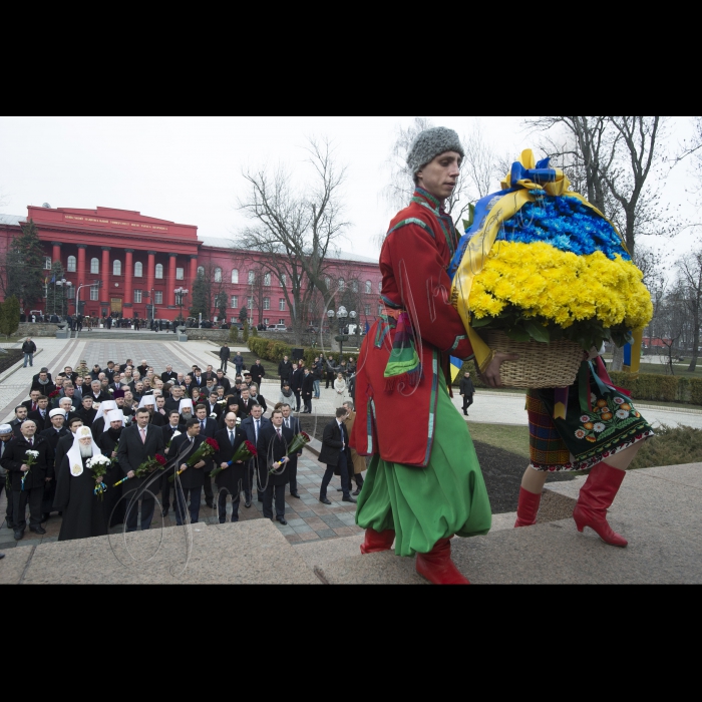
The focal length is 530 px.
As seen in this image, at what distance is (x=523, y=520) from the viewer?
3.50 m

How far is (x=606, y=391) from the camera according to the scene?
3115 mm

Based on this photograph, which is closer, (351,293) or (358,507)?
(358,507)

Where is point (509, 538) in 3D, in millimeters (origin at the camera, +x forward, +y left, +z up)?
(3146, -949, -1117)

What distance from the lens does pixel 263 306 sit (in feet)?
193

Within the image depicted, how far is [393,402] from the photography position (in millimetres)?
2498

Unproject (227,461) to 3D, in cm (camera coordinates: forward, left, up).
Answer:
(790, 186, -166)

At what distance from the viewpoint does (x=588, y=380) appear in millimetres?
3104

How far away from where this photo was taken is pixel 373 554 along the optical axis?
9.23ft

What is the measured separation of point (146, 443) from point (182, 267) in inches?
2468

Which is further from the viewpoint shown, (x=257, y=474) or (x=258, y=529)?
(x=257, y=474)

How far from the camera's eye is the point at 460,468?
238cm

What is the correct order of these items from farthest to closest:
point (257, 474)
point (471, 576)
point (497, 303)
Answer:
point (257, 474), point (471, 576), point (497, 303)

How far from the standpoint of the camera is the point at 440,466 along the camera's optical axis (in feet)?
7.91

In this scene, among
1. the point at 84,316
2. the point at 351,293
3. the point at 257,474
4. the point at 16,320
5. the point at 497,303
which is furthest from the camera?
the point at 84,316

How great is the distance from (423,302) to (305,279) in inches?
1627

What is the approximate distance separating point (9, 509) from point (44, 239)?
56577 mm

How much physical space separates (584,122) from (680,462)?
64.2 ft

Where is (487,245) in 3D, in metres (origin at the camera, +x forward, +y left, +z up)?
(2.41, -0.63, 0.48)

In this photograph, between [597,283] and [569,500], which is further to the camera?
[569,500]

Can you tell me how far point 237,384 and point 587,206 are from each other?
11.6 metres

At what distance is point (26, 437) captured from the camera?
24.5ft

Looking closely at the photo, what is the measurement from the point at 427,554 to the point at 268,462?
6.08m
